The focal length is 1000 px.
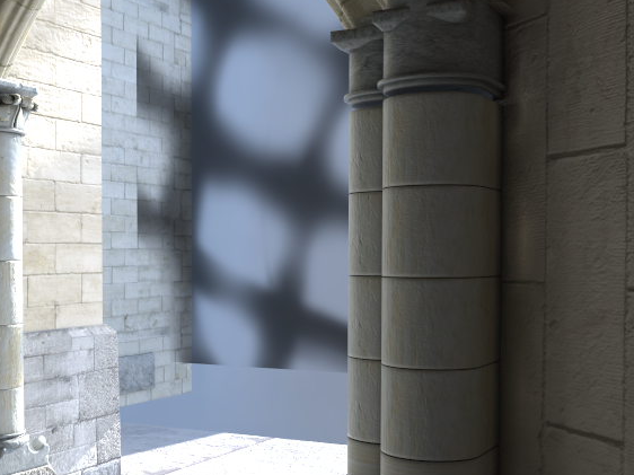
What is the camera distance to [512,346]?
2738 millimetres

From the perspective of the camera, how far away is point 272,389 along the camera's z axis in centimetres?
961

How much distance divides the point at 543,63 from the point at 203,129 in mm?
2665

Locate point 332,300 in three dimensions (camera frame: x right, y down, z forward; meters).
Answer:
(0.07, 0.30, 4.73)

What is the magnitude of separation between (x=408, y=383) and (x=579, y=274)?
0.49 metres

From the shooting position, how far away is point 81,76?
177 inches

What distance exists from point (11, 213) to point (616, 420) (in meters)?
2.18

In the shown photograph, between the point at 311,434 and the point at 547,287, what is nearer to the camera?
the point at 547,287

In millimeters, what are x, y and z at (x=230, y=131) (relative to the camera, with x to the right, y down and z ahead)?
(-429, -524, 4974)

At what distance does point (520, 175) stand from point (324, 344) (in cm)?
218

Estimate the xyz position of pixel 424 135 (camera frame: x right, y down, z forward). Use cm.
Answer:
(27, -25, 256)

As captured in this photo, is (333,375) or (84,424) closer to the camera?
(84,424)

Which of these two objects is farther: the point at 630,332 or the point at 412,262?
the point at 412,262

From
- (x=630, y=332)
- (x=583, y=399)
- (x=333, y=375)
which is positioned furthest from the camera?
(x=333, y=375)

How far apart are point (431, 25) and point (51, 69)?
2269 millimetres

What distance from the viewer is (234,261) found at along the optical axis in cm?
495

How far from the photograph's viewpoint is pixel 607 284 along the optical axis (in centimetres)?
237

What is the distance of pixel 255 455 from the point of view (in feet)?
18.1

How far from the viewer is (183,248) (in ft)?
16.7

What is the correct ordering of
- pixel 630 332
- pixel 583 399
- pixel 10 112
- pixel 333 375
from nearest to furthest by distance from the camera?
pixel 630 332
pixel 583 399
pixel 10 112
pixel 333 375

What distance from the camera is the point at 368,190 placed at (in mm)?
2795

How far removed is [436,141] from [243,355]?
2.60m

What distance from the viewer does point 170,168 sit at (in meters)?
5.12
